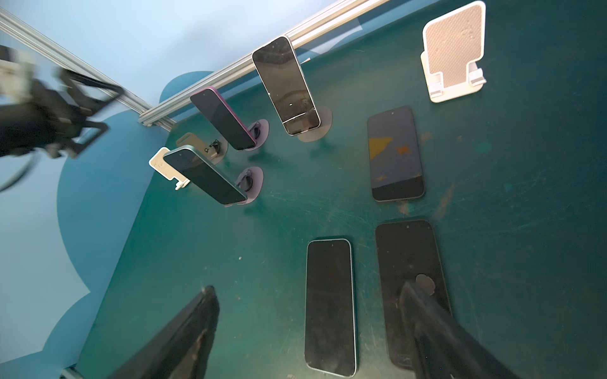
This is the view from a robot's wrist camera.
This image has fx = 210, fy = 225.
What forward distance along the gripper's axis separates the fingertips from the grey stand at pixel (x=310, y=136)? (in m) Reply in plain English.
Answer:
Along where the gripper points, the separation between its tips and the grey stand at pixel (x=310, y=136) is 0.361 meters.
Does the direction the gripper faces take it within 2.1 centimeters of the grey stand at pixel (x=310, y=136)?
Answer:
No.
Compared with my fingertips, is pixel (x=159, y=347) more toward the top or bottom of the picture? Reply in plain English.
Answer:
Pixel (x=159, y=347) is closer to the bottom edge than the fingertips.
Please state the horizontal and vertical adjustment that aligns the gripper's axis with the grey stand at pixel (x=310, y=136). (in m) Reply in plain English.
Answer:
Aligning the claw with the grey stand at pixel (x=310, y=136) in the end effector's frame takes 0.016 meters to the right and 0.044 meters down.
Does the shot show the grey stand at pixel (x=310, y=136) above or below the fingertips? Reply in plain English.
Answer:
In the shot, the grey stand at pixel (x=310, y=136) is above the fingertips.
